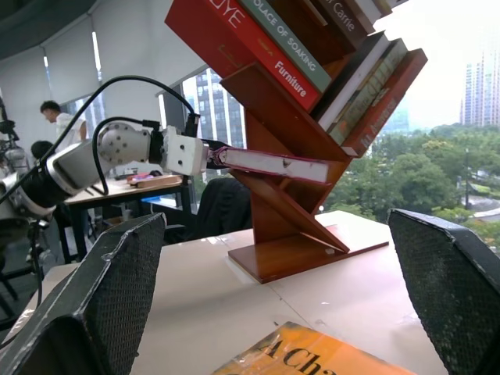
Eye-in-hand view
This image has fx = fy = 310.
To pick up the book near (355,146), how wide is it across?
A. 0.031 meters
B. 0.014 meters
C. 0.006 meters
A.
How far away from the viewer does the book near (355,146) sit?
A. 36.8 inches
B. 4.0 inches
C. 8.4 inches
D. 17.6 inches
D.
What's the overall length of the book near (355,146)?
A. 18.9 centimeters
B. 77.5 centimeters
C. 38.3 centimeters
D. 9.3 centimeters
A.
